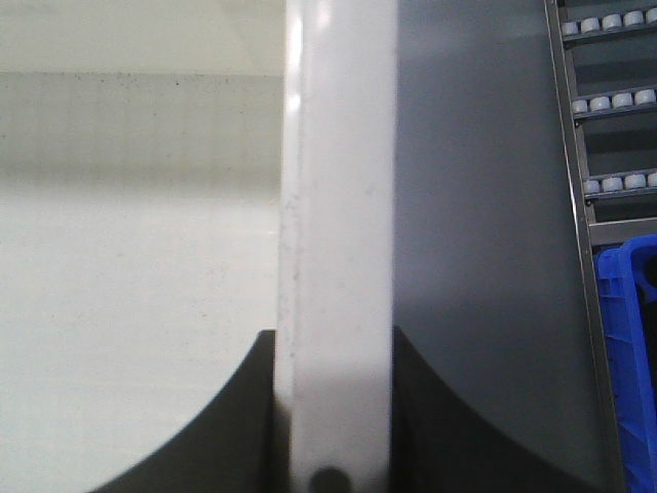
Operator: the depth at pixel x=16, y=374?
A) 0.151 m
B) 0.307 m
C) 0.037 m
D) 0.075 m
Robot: B) 0.307 m
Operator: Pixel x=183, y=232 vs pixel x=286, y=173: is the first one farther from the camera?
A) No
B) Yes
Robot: B) Yes
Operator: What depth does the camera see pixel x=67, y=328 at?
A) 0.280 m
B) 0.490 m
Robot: A) 0.280 m
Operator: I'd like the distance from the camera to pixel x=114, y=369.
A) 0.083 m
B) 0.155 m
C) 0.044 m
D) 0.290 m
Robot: D) 0.290 m
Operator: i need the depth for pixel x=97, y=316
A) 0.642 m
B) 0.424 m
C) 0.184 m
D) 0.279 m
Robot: D) 0.279 m
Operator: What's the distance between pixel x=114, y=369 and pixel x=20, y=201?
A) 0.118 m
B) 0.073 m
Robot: A) 0.118 m
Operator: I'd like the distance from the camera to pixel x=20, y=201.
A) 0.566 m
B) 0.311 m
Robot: B) 0.311 m
